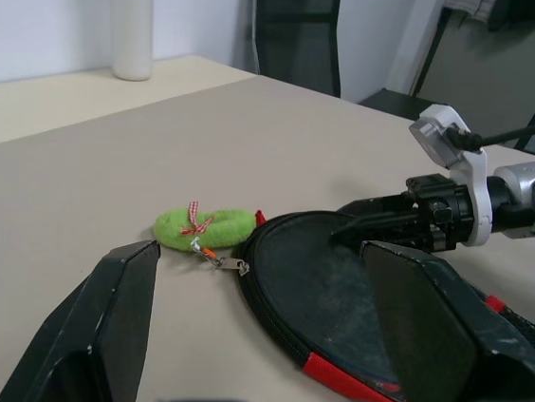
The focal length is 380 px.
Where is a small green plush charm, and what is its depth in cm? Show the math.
Pixel: (224, 228)
Edge pixels: (153, 229), (255, 220)
Span in the image = sqrt((255 - 153)^2 + (229 - 220)^2) = 102 px
Real span ≈ 8.6 cm
Distance = focal length * real span / span in the image = 380 * 8.6 / 102 = 32.0 cm
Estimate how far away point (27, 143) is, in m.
0.438
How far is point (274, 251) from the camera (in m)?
0.301
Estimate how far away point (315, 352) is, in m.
0.224
